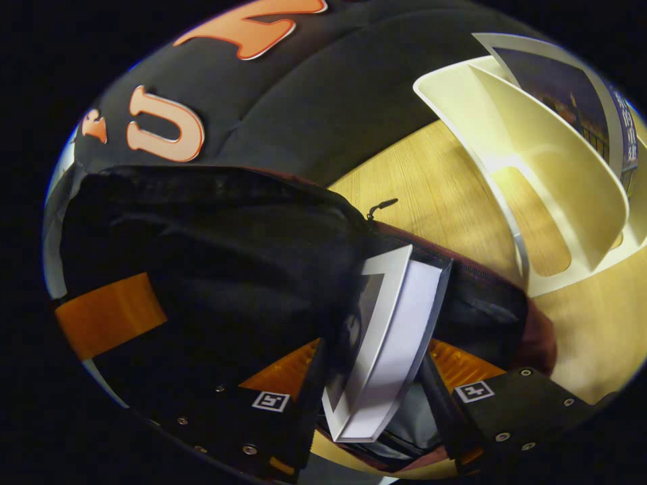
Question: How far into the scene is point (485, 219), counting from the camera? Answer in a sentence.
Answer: The camera is separated from point (485, 219) by 0.223 meters.

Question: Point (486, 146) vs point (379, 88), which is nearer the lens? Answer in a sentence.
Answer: Out of point (486, 146) and point (379, 88), closest to the camera is point (486, 146).

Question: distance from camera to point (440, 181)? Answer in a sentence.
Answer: Looking through the camera, point (440, 181) is about 0.306 meters away.

